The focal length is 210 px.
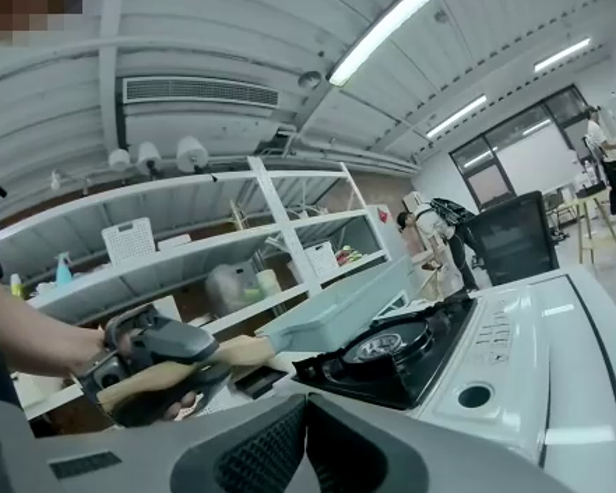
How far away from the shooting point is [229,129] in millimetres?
1777

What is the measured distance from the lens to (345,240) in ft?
7.525

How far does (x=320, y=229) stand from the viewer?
194.4 cm

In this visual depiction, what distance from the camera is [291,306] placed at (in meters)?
1.829

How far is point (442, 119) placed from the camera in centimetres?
336.3

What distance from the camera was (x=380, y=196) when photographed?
3883 mm

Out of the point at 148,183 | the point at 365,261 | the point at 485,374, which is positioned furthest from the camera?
the point at 365,261

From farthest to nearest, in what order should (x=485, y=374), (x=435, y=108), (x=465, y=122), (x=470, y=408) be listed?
(x=465, y=122), (x=435, y=108), (x=485, y=374), (x=470, y=408)

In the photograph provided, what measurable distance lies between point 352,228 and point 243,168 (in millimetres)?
1318

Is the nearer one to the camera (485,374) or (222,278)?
(485,374)

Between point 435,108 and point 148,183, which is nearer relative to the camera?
point 148,183

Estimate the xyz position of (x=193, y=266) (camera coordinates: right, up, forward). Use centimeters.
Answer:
(-73.6, -10.7, 126.1)

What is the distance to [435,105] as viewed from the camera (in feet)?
9.402

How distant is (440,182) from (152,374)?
18.657ft

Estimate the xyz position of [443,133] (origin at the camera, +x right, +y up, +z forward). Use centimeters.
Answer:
(290.8, 258.2, 404.9)

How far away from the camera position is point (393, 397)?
5.51 inches

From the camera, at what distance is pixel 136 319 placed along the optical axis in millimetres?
182

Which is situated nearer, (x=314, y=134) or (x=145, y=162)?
(x=145, y=162)

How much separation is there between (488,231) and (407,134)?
3381mm

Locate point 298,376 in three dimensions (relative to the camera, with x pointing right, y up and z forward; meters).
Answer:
(-0.015, -0.196, 0.281)

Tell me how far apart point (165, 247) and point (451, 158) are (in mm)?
5575

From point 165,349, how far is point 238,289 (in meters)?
1.002

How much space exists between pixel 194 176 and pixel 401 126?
353.8 cm
